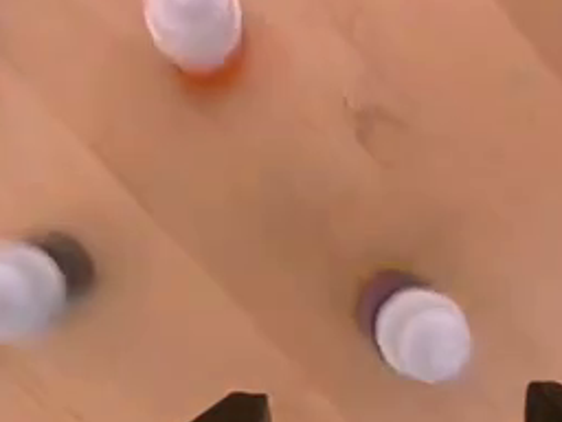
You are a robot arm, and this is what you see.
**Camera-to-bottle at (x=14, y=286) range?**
That's 0.132 meters.

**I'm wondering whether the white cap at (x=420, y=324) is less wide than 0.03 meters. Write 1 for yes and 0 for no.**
1

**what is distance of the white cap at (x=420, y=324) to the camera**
I'd say 0.144 meters.

